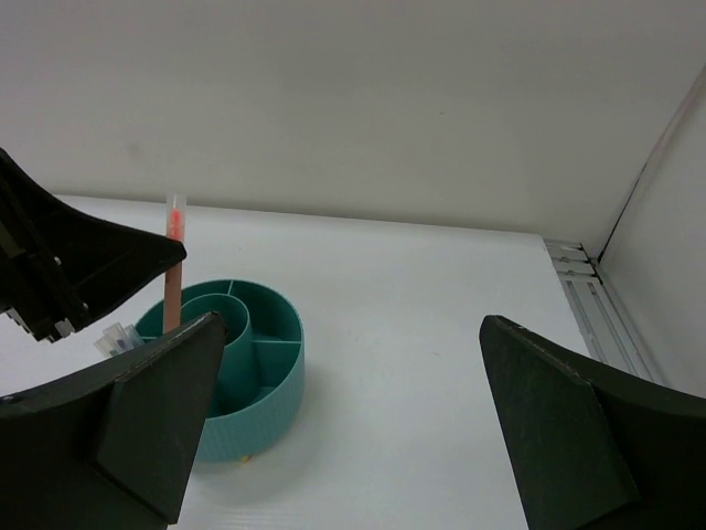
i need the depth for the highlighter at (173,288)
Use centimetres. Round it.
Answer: 30 centimetres
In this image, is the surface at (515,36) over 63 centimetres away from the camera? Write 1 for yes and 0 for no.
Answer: 0
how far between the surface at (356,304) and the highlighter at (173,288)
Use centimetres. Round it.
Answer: 27 centimetres
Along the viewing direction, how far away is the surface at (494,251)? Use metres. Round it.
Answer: 0.62 metres
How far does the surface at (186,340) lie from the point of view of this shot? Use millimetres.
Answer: 120 millimetres
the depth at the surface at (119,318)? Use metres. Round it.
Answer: 0.50 metres
